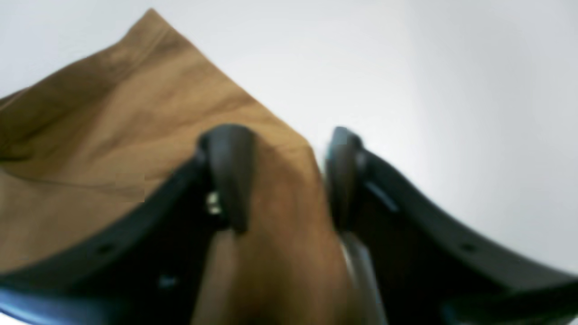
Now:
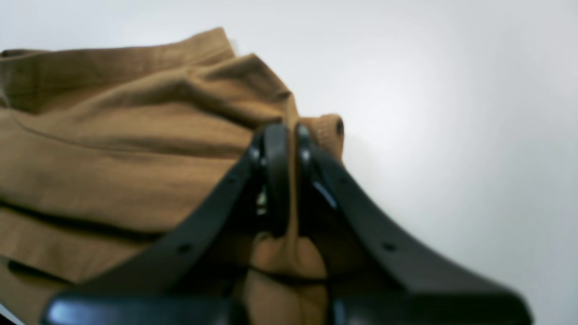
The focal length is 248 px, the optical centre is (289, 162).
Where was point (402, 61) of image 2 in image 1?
out of view
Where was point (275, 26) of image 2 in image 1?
out of view
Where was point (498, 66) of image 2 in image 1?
out of view
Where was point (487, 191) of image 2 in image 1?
out of view
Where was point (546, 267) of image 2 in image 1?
out of view
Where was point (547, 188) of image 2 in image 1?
out of view
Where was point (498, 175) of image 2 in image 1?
out of view
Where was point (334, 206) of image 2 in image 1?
on the gripper
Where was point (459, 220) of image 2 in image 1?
out of view
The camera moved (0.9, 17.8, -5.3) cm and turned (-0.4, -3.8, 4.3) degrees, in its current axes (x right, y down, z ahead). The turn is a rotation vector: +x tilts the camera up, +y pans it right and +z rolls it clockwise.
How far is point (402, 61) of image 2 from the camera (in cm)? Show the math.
Match in image 1: out of view, so can't triangulate
Estimated depth ≈ 14.4 cm
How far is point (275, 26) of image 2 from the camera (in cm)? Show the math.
Match in image 1: out of view, so can't triangulate
Estimated depth ≈ 16.8 cm
